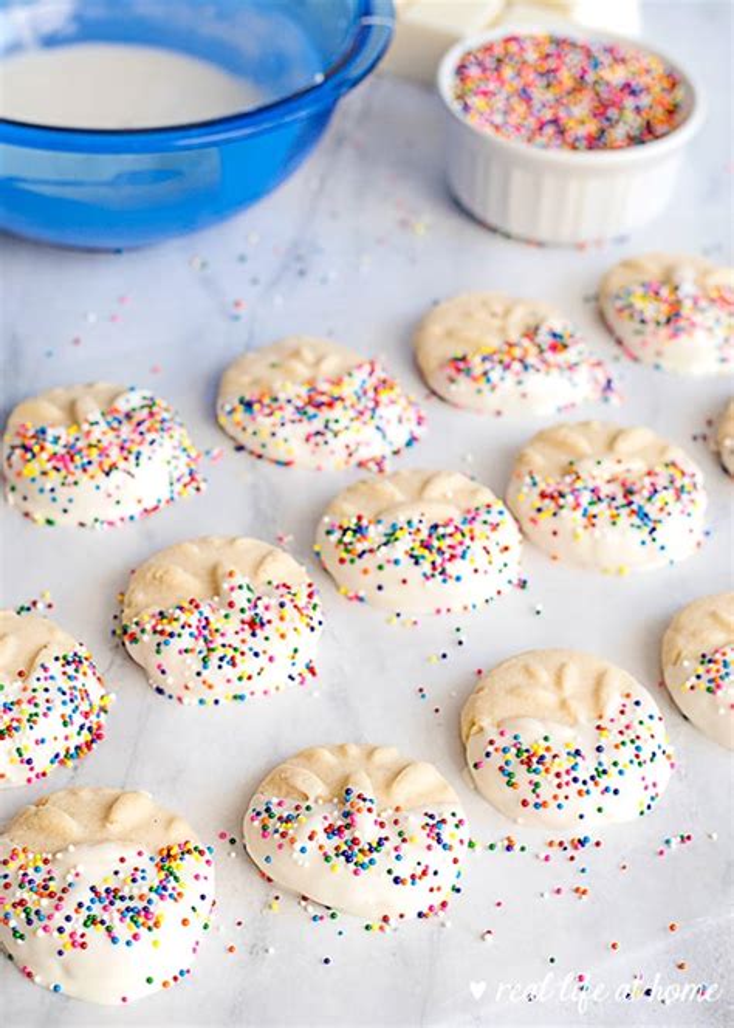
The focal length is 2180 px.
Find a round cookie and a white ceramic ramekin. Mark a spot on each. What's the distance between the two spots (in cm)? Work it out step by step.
Round cookie: at (360, 832), depth ≈ 54.8 cm
White ceramic ramekin: at (561, 175), depth ≈ 69.7 cm
Difference across the image ≈ 19.9 cm
Depth difference = 69.7 - 54.8 = 14.9 cm
Total distance = sqrt(difference across the image^2 + depth difference^2) = sqrt(19.9^2 + 14.9^2) = 24.9 cm
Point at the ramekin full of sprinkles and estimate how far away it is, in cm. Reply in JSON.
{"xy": [565, 133], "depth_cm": 71.7}
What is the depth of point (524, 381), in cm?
65.7
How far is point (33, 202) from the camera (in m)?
0.658
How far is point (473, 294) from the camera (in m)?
0.688
